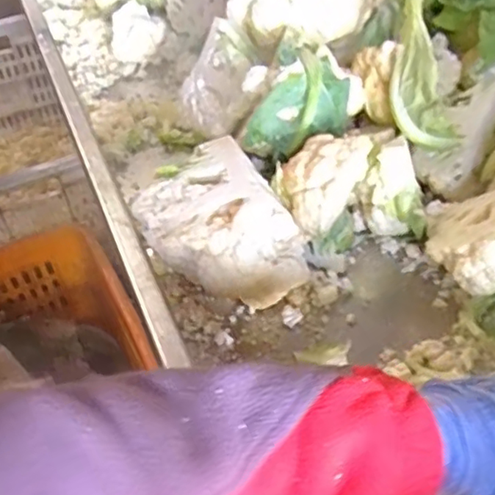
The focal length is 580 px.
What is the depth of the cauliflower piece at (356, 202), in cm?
50.2
